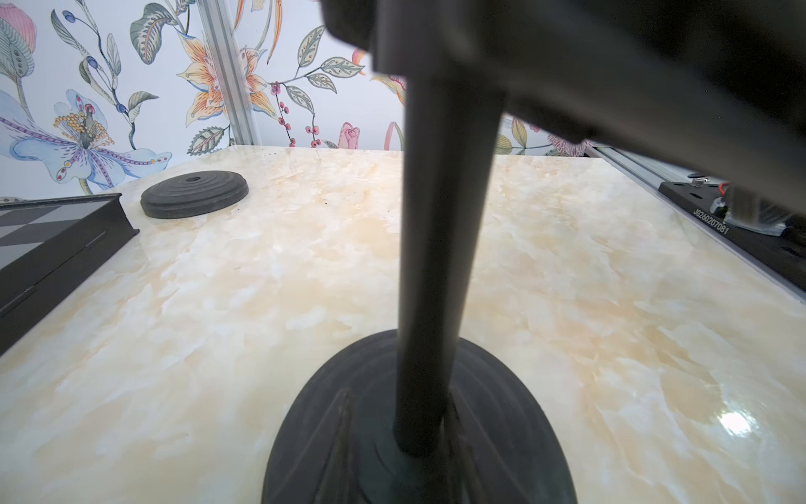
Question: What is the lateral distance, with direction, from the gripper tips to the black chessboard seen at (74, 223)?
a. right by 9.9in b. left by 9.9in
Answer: b.

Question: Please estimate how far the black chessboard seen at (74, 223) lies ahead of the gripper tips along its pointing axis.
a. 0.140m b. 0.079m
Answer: a.

